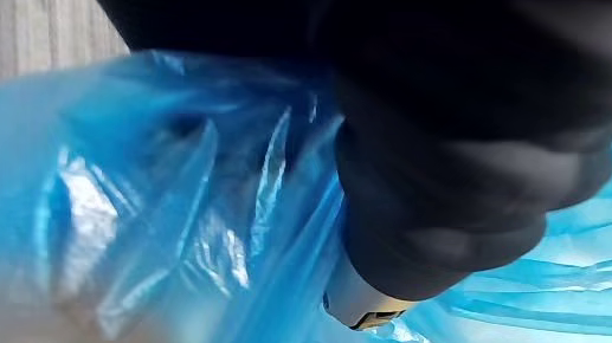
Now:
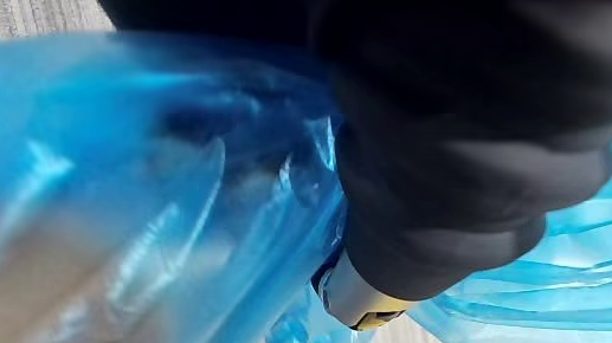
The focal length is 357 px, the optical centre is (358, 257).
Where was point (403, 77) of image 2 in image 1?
on the gripper
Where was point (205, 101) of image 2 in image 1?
moved
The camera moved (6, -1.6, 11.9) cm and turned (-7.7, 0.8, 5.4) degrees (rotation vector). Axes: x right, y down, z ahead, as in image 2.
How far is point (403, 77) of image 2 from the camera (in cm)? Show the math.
In image 1: it moves with the camera, so can't triangulate
Depth ~ 5.8 cm
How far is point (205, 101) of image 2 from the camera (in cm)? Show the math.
In image 1: it moved, so can't triangulate
Depth ~ 10.7 cm
